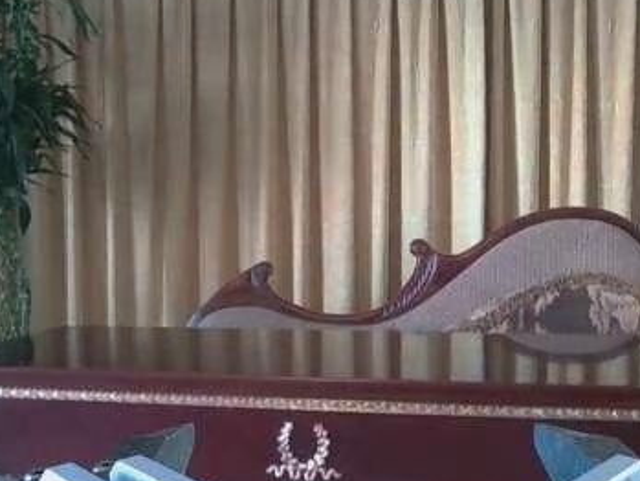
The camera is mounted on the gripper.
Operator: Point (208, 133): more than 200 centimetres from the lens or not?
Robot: Yes
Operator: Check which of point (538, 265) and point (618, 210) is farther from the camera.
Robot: Point (618, 210)
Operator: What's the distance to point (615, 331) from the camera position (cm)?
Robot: About 208 centimetres
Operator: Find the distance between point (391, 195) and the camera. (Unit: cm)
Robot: About 307 centimetres
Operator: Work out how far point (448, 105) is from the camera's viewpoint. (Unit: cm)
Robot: About 304 centimetres
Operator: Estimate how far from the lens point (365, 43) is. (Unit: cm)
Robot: About 308 centimetres
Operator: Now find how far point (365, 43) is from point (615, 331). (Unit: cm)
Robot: About 163 centimetres
